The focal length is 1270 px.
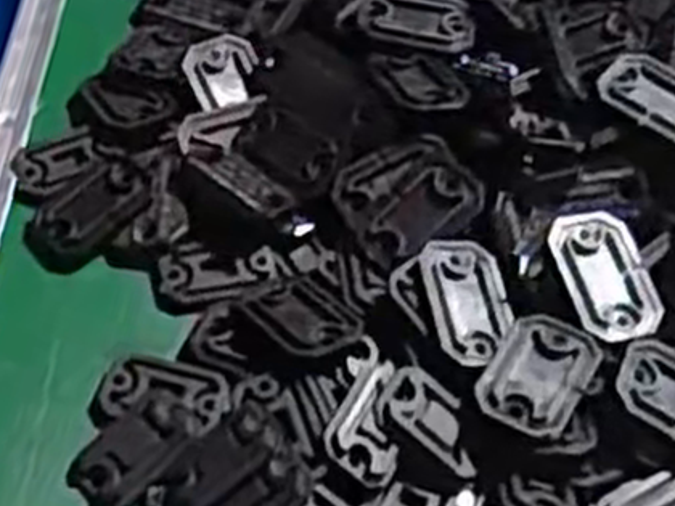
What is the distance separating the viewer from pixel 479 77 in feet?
1.437

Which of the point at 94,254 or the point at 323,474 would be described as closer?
the point at 323,474

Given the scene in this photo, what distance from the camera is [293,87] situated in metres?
0.453

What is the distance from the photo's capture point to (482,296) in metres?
0.401

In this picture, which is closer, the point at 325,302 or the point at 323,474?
the point at 323,474

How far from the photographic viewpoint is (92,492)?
1.197 ft

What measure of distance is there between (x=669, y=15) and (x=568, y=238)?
11.7 cm

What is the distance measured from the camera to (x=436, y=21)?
1.498 feet

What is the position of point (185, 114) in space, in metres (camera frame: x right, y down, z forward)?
(-0.055, -0.050, 0.453)

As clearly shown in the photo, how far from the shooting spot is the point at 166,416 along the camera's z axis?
37.1 cm

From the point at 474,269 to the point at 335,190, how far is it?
0.056 m

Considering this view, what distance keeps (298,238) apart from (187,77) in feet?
0.264

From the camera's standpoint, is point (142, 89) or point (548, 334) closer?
point (548, 334)

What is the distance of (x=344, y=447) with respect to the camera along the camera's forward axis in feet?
1.207

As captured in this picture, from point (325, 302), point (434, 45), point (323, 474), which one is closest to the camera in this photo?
point (323, 474)

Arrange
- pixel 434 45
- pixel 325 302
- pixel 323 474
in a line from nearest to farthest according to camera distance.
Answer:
pixel 323 474, pixel 325 302, pixel 434 45

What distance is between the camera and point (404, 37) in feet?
1.483

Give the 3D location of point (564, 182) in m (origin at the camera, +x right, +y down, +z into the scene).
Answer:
(0.074, -0.023, 0.423)

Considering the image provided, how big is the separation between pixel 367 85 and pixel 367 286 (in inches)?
3.09

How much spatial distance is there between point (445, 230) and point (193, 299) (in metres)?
0.084

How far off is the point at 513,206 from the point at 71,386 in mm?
152

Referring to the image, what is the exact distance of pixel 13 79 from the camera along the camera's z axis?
0.470 meters

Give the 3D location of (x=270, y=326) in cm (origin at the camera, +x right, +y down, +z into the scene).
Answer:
(-2.1, 2.3, 39.3)
